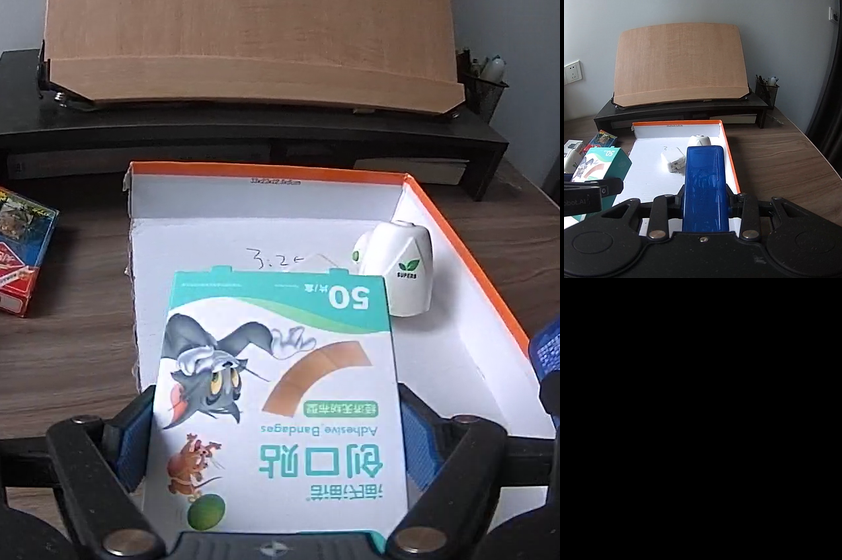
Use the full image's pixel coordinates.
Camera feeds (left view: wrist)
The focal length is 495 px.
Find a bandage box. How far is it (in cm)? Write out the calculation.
Position in the image: (280, 400)
Endpoints: (154, 406), (399, 405)
Span in the image = √((399 − 154)² + (406 − 405)²) = 245 px
Actual span ≈ 6.6 cm
Distance = focal length × actual span / span in the image = 495 × 6.6 / 245 = 13.3 cm
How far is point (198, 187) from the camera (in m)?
0.359
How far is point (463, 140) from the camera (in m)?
0.435
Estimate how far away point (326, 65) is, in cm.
38.4
